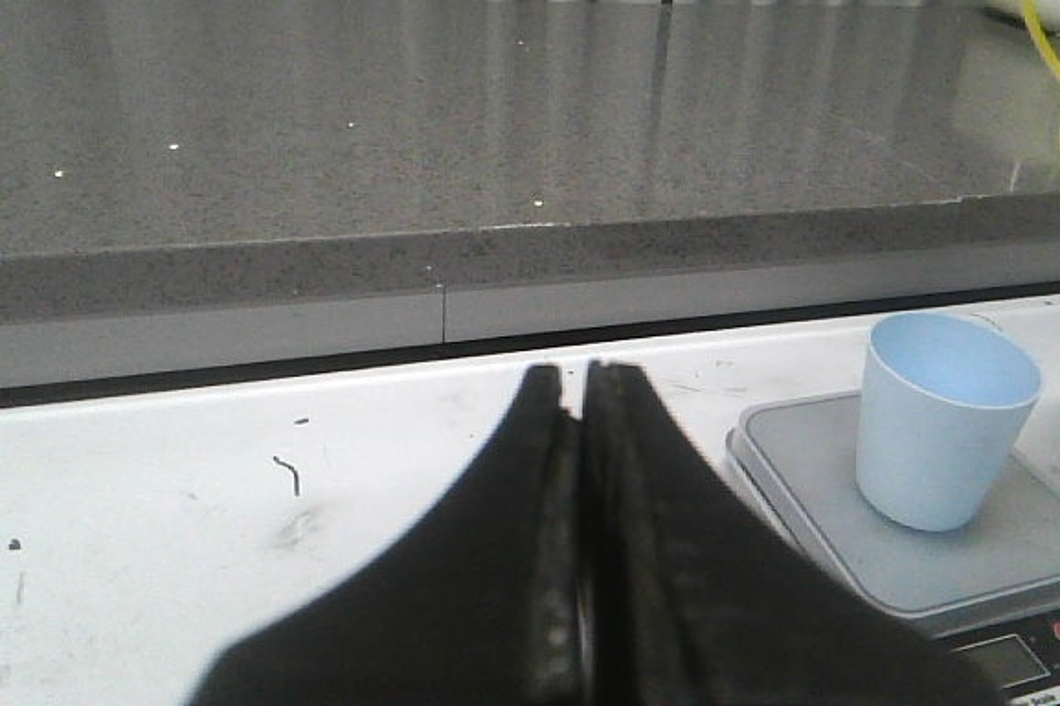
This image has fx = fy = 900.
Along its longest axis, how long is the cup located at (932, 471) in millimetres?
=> 101
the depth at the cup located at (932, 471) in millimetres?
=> 404
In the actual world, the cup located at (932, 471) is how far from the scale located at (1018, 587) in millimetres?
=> 63
